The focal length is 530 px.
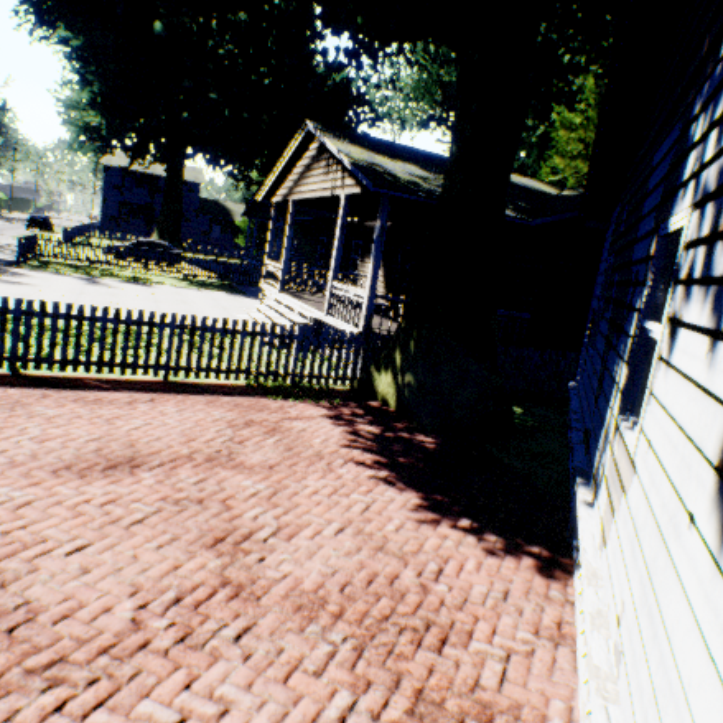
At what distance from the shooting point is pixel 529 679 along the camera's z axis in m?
4.26

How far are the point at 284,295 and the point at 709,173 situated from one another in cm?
1625

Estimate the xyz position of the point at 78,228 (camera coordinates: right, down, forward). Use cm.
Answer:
(-2643, -1258, 4761)

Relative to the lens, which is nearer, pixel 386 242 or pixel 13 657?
pixel 13 657

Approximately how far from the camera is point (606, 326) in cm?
682

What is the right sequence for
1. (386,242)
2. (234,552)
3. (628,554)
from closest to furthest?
(628,554)
(234,552)
(386,242)

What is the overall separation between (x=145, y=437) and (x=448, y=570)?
4383 millimetres

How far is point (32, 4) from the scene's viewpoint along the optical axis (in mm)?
27497

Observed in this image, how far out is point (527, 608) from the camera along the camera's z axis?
16.8 ft

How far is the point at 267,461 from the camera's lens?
7234mm

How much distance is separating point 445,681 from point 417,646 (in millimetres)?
348

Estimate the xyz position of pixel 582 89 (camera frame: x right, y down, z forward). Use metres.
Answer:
(10.06, -12.47, 23.22)

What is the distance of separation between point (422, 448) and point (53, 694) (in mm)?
6133

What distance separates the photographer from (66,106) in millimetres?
42088

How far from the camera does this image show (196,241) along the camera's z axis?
55677mm

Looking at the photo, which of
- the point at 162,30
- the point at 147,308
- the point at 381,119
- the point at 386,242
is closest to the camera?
the point at 162,30

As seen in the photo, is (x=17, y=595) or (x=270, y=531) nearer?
(x=17, y=595)

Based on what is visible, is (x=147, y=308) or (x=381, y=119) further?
(x=381, y=119)

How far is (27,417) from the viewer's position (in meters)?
7.27

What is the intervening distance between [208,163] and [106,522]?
4989cm

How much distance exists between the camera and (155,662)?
12.3 feet

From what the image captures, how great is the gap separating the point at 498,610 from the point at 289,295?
15.7 meters

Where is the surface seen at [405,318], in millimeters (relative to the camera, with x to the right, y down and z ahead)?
(877, -899, 10491)
